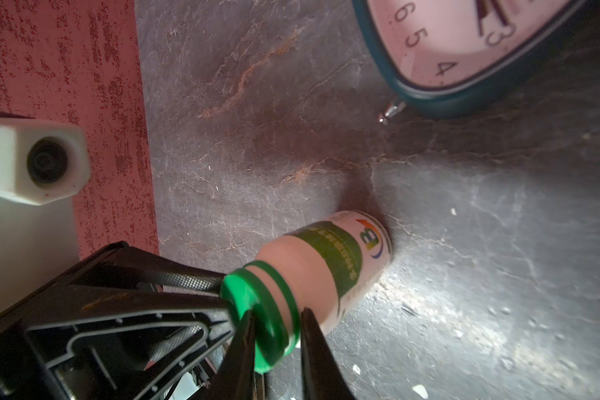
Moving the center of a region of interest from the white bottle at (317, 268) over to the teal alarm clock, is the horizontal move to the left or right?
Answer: right
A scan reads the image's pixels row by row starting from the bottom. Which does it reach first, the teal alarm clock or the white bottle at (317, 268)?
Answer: the white bottle
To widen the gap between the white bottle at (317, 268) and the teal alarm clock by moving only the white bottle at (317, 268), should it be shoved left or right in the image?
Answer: left
